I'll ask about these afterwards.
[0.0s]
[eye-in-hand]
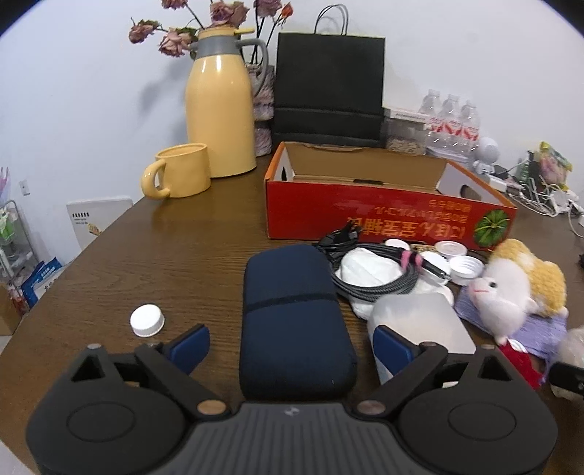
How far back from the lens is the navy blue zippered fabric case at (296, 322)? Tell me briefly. The depth is 17.5cm.
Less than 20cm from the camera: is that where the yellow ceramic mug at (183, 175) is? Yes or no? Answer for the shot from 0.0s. no
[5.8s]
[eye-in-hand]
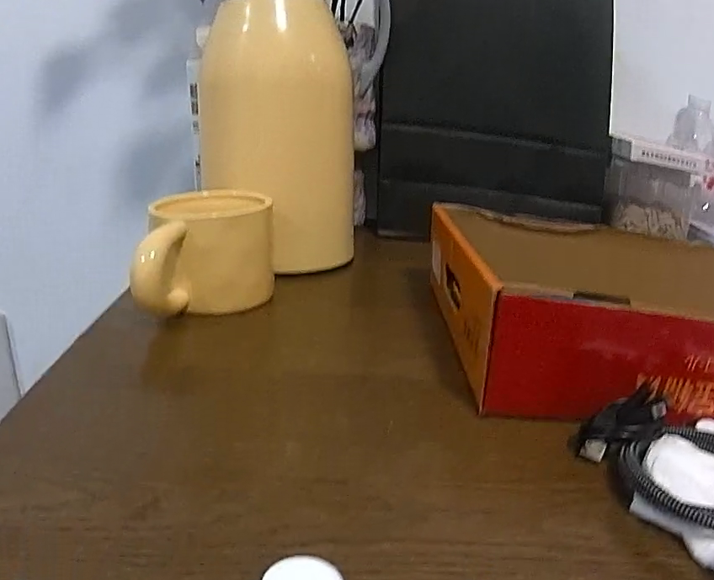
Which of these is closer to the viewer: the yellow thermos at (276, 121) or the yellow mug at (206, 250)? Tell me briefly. The nearer one is the yellow mug.
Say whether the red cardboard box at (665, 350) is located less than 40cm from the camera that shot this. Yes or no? yes
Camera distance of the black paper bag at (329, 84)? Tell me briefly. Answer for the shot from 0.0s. I'd estimate 52.5cm.
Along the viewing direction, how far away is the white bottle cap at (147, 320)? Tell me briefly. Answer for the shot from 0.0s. Maybe 19.5cm.
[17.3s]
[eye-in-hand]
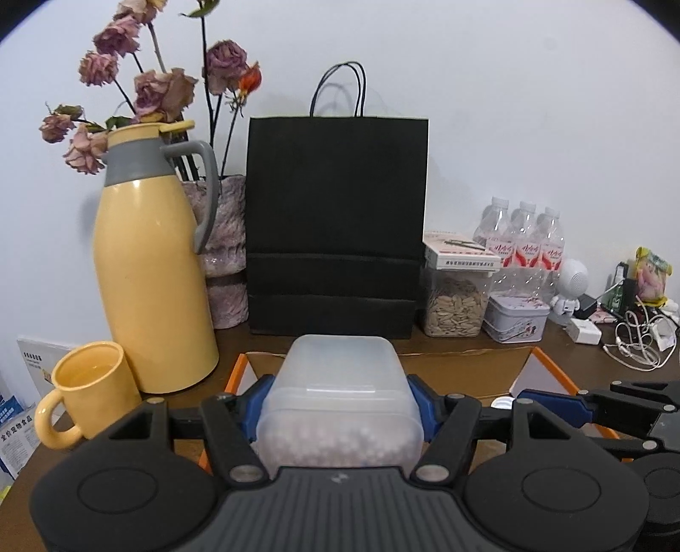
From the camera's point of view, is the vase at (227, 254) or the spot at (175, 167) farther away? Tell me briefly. Looks like the vase at (227, 254).
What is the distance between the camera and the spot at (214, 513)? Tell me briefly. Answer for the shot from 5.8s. The camera is 24.5cm from the spot at (214, 513).
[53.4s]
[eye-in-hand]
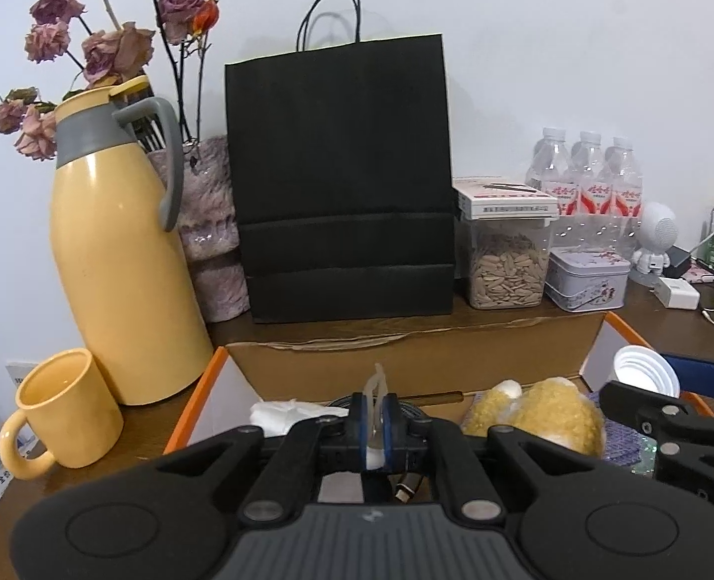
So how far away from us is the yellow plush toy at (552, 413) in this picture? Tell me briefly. That's 15.7cm.
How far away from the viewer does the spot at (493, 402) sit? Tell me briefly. It's about 20.8cm away.
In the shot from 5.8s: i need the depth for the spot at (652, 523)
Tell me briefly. I'd say 25.5cm.
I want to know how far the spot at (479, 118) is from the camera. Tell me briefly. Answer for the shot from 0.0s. It's roughly 58.3cm from the lens.
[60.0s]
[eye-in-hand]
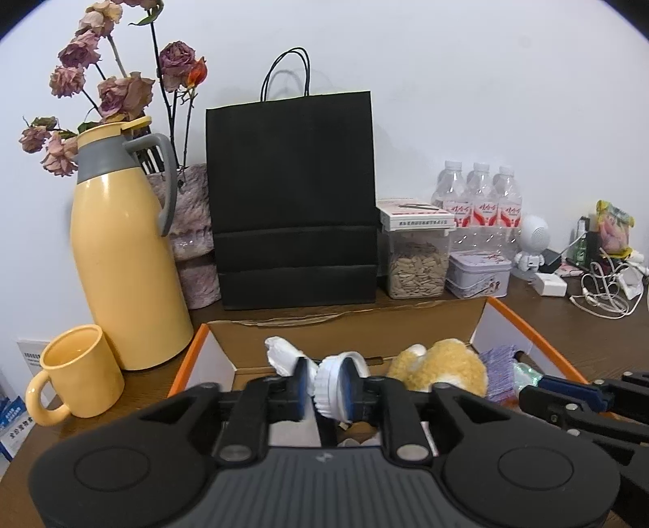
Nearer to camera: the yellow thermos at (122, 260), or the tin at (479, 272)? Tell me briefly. The yellow thermos.
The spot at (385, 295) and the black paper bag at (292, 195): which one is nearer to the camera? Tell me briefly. The black paper bag at (292, 195) is nearer the lens.
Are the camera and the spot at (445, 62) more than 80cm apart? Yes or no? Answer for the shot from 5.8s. no
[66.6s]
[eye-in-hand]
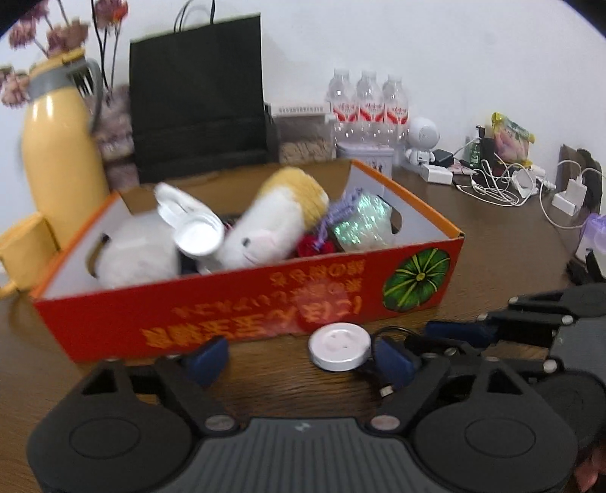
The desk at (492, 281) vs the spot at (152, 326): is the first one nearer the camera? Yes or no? no
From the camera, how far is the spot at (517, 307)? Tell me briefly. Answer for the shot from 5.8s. The spot at (517, 307) sits about 31.2cm away.
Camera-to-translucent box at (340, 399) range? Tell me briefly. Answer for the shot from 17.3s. The camera is 10.4cm from the translucent box at (340, 399).
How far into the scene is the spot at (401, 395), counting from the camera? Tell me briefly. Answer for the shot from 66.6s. I'd say 7.2cm.
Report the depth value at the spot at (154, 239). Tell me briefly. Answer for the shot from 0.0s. About 32.0cm.
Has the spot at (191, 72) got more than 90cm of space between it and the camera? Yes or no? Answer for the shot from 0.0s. no
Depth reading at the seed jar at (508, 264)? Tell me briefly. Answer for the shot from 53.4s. Estimated at 41.2cm.
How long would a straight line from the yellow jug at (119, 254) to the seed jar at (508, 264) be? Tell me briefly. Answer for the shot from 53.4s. Best guess: 41.1cm.
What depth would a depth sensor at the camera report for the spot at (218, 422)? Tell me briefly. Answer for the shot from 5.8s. Somewhere near 31.5cm.
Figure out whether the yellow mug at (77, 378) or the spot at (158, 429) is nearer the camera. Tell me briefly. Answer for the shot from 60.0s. The spot at (158, 429) is nearer the lens.
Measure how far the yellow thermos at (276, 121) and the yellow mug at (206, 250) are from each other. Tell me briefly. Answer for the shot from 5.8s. That's roughly 14.1cm.
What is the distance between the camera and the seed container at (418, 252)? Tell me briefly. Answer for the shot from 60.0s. 45.2cm.
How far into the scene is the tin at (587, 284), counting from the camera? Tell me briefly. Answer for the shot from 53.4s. Looks like 39.5cm.
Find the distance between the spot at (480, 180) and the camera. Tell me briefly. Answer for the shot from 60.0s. Its depth is about 49.2cm.
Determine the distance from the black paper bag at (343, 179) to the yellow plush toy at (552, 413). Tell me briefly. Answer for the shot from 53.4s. Roughly 32.3cm.
